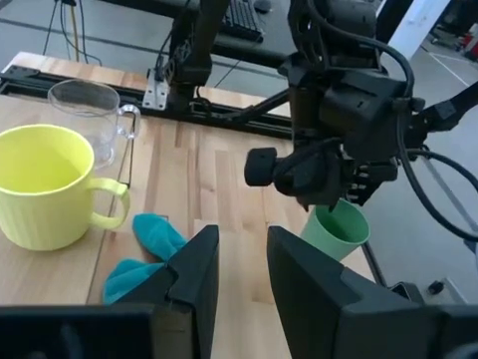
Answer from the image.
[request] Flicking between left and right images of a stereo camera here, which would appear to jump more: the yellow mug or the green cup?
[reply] The yellow mug
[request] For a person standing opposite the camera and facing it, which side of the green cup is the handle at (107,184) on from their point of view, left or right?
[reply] Right
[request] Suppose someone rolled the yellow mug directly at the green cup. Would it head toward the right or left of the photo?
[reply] Right
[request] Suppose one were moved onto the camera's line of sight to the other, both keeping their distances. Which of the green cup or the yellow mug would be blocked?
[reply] The green cup
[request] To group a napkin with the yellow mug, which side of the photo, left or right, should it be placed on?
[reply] Left
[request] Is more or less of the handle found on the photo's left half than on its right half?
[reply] More
